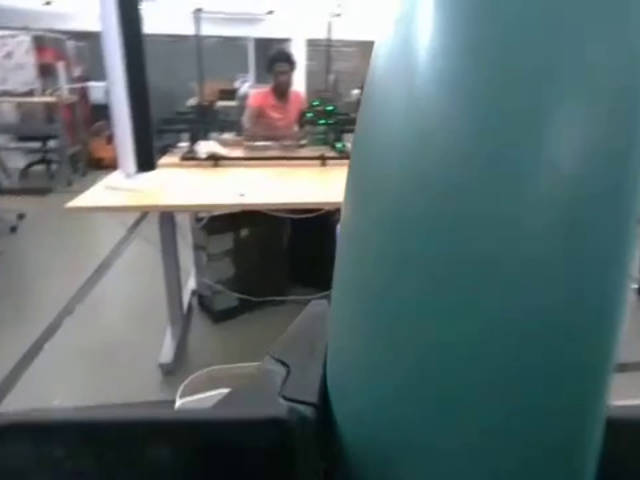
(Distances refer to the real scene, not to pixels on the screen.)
Please determine how far apart pixel column 194, row 298 and pixel column 312, row 251 are.
roughly 0.75 meters
Please determine how far apart pixel column 550, row 63 and pixel column 4, row 387 are.
roughly 2.35 meters
Please determine how far apart pixel column 284, row 234 and pixel column 195, row 307 are.
roughly 0.68 meters
Pixel column 103, row 40 vs pixel column 194, row 298: is the first one farther from the camera? Yes or no?
no
